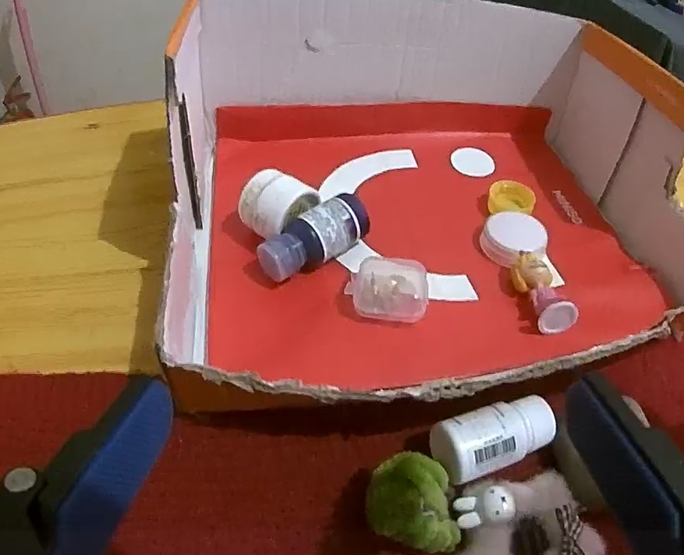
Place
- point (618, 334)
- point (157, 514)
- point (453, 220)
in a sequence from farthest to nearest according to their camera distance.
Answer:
point (453, 220) > point (618, 334) > point (157, 514)

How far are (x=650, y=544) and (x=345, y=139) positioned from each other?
1.063 feet

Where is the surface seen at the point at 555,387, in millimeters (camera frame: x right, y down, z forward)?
(105, 56, 217)

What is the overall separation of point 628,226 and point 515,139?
0.403 feet

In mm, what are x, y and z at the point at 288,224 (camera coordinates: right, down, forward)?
(-28, -28, 248)

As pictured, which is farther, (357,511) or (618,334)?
(618,334)

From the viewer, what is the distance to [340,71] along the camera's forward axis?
1.023 ft

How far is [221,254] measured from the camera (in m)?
0.265

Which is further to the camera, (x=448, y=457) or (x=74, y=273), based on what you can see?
(x=74, y=273)

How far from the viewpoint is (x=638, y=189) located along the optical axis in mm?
277

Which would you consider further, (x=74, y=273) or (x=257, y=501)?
(x=74, y=273)

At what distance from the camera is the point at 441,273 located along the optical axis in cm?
26.4

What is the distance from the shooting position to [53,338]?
222 mm

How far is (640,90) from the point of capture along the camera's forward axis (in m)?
0.257

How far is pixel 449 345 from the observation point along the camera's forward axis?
22.9 centimetres

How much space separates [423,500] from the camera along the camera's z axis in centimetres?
15.7

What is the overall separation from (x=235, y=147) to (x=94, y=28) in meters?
1.132

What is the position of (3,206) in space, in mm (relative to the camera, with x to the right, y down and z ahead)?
(-255, -48, 291)

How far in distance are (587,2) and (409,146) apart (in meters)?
0.858

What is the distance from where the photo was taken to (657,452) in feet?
0.233

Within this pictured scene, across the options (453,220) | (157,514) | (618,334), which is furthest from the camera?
(453,220)

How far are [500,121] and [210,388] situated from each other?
30.2 centimetres

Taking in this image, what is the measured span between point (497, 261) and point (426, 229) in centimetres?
4.8
